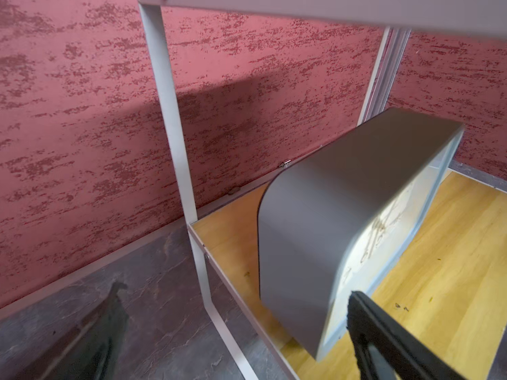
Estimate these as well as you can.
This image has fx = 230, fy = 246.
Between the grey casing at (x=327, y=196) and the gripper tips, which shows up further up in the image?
the grey casing at (x=327, y=196)

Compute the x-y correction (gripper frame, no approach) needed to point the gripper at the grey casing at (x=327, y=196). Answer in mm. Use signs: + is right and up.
38, 37

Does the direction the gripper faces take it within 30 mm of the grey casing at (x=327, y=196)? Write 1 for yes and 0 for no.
0

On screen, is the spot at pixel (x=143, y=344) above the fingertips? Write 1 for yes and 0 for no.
0

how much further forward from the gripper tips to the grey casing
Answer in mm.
19

